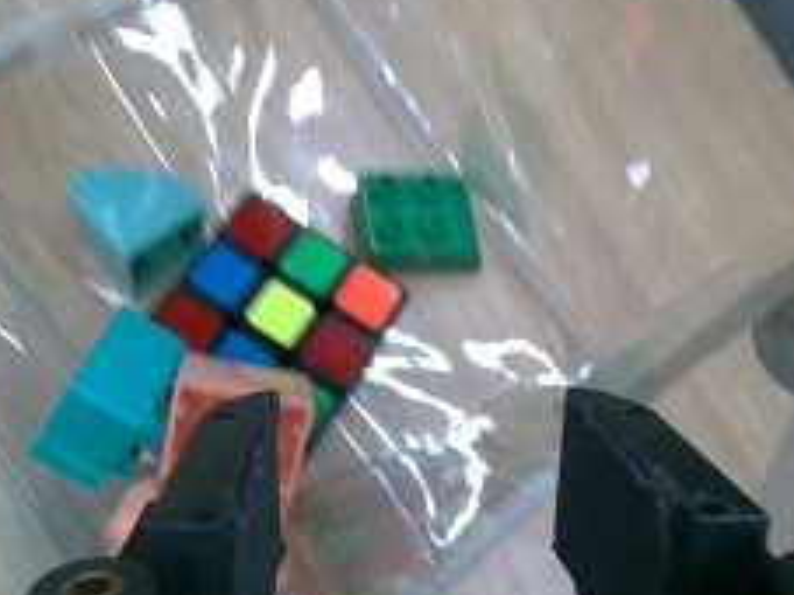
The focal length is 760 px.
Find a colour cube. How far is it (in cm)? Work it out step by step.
Pixel: (285, 302)
Opposite edges: (203, 255), (366, 363)
Apparent span = √((366 - 203)² + (363 - 255)²) = 196 px
Actual span ≈ 5.3 cm
Depth = focal length × actual span / apparent span = 760 × 5.3 / 196 = 20.6 cm
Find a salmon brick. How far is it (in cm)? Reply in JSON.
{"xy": [211, 376], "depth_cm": 18.3}
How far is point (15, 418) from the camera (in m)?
0.238
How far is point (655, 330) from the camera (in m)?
0.305
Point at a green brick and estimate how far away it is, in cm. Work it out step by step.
Pixel: (417, 218)
Opposite edges: (351, 222), (473, 222)
Apparent span = 473 - 351 = 122 px
Actual span ≈ 4.4 cm
Depth = focal length × actual span / apparent span = 760 × 4.4 / 122 = 27.4 cm
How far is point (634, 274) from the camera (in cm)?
31.1
